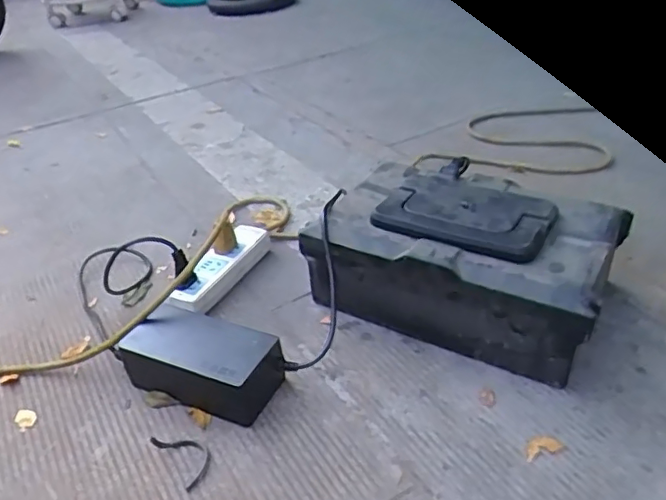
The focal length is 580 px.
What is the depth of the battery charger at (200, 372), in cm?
61.0
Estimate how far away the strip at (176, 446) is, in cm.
54.3
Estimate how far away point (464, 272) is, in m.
0.629
